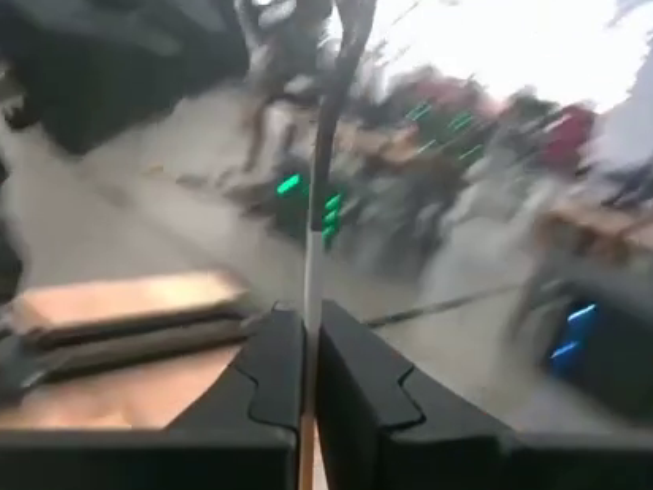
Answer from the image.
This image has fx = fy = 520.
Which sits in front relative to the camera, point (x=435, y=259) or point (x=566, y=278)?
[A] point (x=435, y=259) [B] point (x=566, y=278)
B
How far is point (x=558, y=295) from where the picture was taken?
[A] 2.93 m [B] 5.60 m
A
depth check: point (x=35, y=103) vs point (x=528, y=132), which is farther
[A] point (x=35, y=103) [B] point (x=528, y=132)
B
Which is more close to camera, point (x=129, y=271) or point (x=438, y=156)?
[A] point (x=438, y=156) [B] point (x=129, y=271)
B
